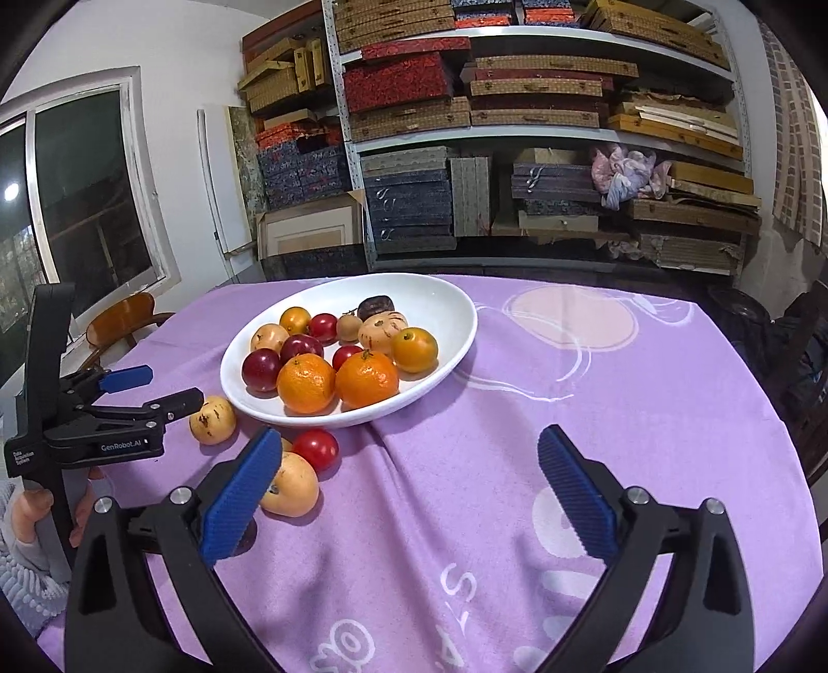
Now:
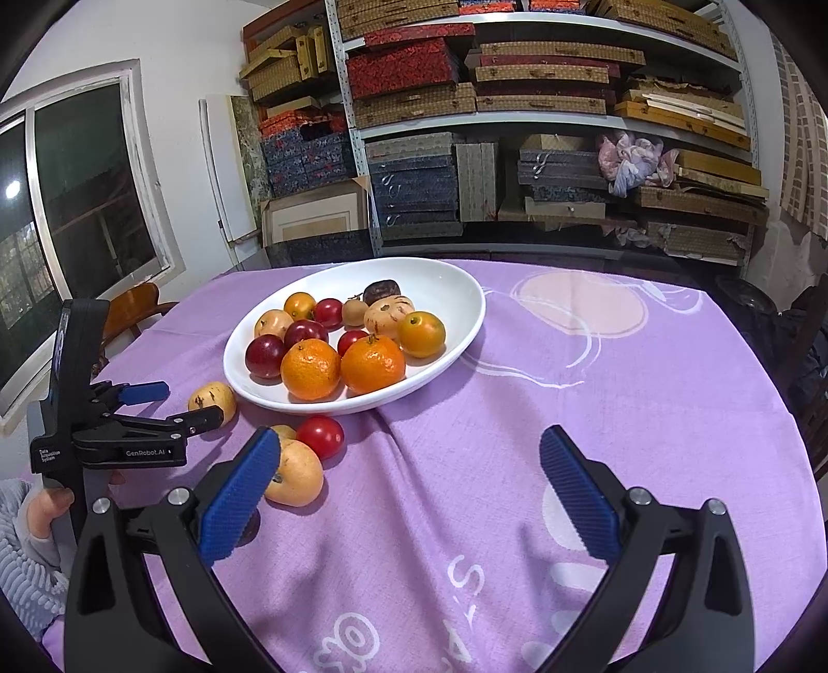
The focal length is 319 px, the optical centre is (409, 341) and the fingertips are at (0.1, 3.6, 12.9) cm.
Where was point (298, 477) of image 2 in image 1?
[294, 488]
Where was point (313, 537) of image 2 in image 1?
[309, 546]
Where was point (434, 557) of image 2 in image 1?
[427, 565]
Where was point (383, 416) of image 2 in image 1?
[377, 430]
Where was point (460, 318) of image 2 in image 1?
[452, 333]
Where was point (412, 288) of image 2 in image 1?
[405, 303]
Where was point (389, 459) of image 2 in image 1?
[383, 471]
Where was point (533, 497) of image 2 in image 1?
[523, 506]
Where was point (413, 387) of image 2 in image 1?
[406, 401]
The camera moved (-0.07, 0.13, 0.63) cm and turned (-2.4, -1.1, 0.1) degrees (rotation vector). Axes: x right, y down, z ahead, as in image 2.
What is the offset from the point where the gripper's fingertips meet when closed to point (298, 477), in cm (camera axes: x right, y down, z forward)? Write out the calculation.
In image 1: (294, 488)
Lens distortion: too large to triangulate
Depth by eye ~ 15.9 cm
Right of the camera ~ -6.2 cm
Down from the camera ~ 7.6 cm
Offset = (right, down, depth) - fingertips = (-6.2, 7.6, 15.9) - (0.1, 3.6, 12.9) = (-6.3, 4.0, 3.0) cm
Would the fingertips close on that exact spot? no
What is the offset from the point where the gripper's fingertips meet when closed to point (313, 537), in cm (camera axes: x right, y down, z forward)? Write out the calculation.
In image 1: (309, 546)
Lens distortion: too large to triangulate
Depth by eye ~ 15.4 cm
Right of the camera ~ -5.5 cm
Down from the camera ~ 11.4 cm
Offset = (right, down, depth) - fingertips = (-5.5, 11.4, 15.4) - (0.1, 3.6, 12.9) = (-5.6, 7.8, 2.5) cm
Would the fingertips close on that exact spot? no
